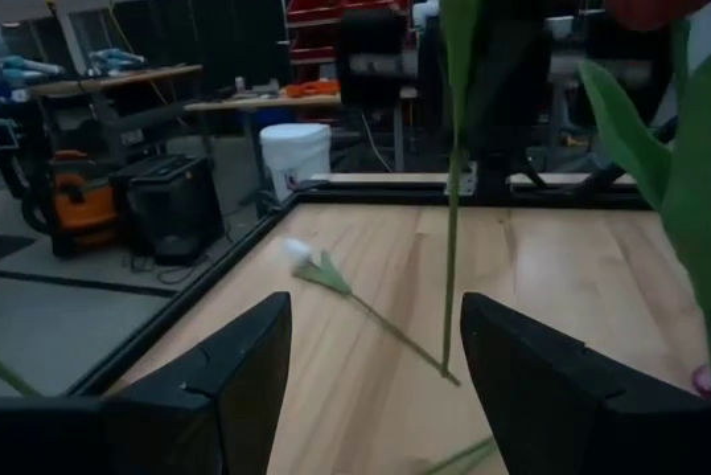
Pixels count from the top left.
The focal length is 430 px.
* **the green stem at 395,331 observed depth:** 473 mm
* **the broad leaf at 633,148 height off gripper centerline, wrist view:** 32 mm up
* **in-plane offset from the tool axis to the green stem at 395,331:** 46 mm to the right; 200 mm down
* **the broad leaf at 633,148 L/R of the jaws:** right
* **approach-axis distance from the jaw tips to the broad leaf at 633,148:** 79 mm
